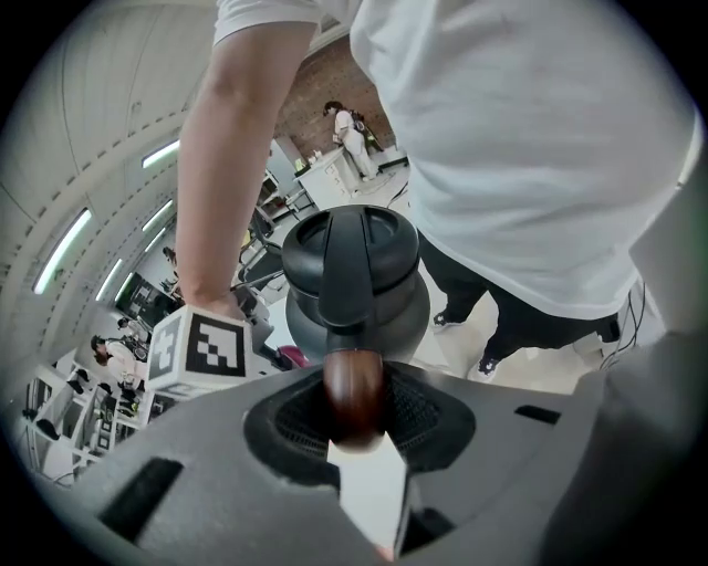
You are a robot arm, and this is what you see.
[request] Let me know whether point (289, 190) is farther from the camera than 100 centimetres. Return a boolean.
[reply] true
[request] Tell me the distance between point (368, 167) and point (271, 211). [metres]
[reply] I'd say 2.801 metres.
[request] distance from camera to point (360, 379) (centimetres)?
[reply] 7.3 centimetres from the camera.
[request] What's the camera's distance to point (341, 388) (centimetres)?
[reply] Around 7.3 centimetres.
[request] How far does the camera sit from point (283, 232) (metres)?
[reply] Looks like 3.185 metres.
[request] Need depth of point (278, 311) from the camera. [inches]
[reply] Maybe 17.9 inches.
